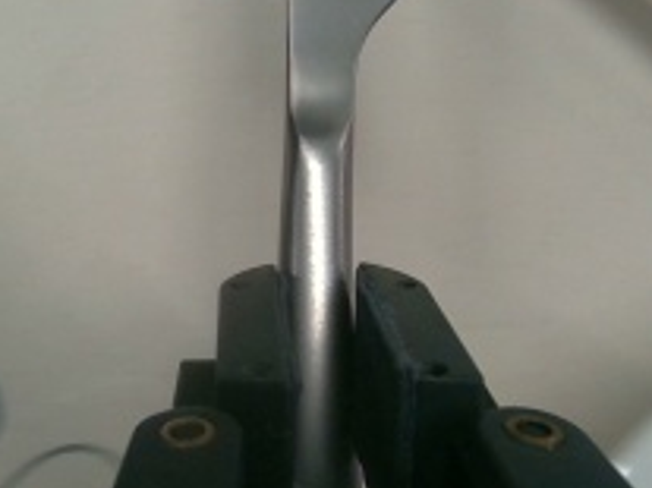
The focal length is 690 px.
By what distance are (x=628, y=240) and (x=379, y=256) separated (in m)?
0.055

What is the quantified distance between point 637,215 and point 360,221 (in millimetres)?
61

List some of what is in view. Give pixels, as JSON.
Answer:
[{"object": "knife", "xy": [329, 206]}]

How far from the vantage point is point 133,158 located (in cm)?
16.2

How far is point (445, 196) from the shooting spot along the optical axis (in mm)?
161

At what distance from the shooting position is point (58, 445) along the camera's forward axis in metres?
0.140

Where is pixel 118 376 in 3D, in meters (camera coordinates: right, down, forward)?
(-0.046, 0.029, 0.145)

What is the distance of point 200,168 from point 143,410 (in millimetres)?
58

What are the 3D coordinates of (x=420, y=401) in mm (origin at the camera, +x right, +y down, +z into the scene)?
(10, 17, 74)

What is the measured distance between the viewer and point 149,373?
0.146 metres

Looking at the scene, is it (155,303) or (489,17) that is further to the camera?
(489,17)

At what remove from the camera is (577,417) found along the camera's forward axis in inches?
5.76

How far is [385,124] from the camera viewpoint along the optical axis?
6.54 inches

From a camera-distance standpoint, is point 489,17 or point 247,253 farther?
point 489,17

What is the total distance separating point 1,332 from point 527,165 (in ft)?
0.413

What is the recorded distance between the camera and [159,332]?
0.149m

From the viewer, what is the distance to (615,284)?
0.510 ft
